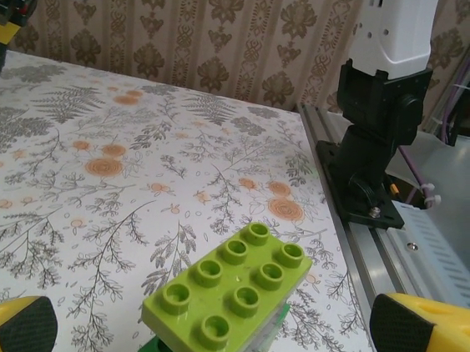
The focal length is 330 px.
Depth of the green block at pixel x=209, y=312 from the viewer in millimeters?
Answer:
102 millimeters
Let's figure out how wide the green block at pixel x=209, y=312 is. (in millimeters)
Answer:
30 millimeters
